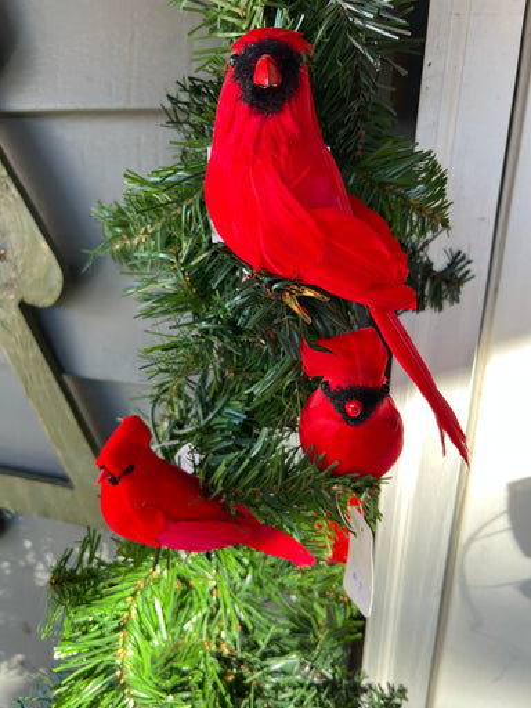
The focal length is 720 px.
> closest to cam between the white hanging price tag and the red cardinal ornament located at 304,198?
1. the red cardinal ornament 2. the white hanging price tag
1.
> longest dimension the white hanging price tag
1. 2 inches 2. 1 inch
1.
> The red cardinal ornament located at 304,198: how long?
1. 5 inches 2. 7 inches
2.
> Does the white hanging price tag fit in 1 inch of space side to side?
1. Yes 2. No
1.
